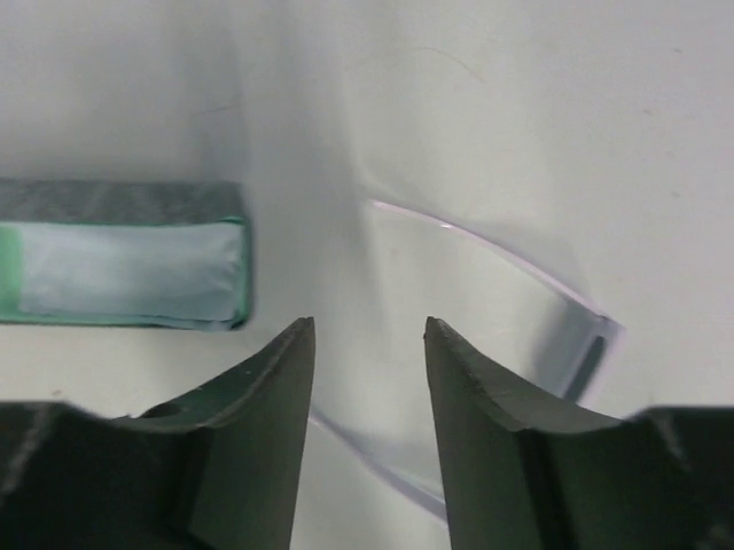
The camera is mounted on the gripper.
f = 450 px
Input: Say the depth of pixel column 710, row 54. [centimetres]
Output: 23.7 centimetres
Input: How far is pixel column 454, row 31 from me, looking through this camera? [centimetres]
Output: 24.2 centimetres
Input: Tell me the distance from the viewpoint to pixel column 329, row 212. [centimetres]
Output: 25.7 centimetres
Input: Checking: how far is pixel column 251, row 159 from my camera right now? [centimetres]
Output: 25.5 centimetres
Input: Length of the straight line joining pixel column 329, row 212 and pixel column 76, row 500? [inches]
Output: 8.9 inches
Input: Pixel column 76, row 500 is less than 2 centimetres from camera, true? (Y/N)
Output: N
